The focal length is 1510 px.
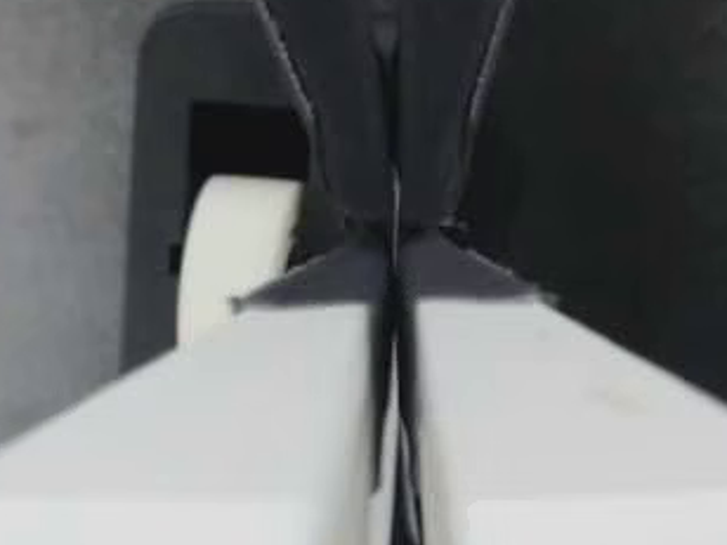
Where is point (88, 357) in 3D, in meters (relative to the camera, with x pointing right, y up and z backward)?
(-0.069, -0.021, -0.376)

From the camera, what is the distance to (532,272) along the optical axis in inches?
14.35

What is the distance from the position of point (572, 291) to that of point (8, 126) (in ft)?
0.491

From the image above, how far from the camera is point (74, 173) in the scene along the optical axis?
38.4 cm

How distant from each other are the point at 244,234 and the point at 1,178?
102 millimetres

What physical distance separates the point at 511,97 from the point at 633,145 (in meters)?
0.032

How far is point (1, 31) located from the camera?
392mm

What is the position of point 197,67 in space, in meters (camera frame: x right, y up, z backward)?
(-0.036, 0.045, -0.328)

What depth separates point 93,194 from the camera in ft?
1.253

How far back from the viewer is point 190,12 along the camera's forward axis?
329 mm

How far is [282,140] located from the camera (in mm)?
339

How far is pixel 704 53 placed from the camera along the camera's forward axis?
368 mm

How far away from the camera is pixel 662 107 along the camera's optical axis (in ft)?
1.205

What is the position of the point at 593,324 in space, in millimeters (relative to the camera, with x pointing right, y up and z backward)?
(55, -12, -361)

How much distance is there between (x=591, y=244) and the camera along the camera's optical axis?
0.364 meters

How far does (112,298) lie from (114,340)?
1.1cm
